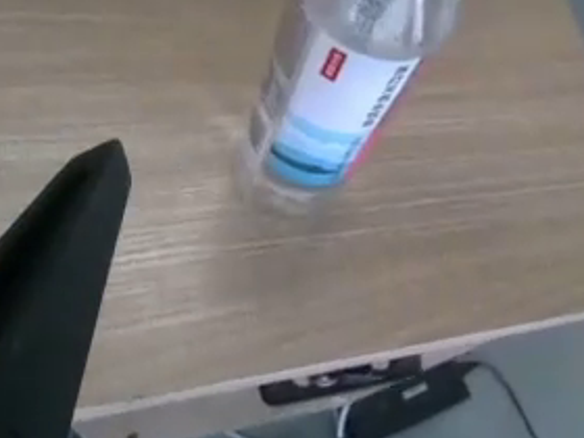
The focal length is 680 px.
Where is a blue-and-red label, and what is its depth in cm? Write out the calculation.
Pixel: (345, 109)
Endpoints: (272, 73), (370, 132)
Apparent size = √((370 - 272)² + (132 - 73)²) = 114 px
True size ≈ 4.5 cm
Depth = focal length × true size / apparent size = 680 × 4.5 / 114 = 26.8 cm
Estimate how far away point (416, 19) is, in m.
0.217
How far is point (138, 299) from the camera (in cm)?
32.1
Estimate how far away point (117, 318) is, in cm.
31.4
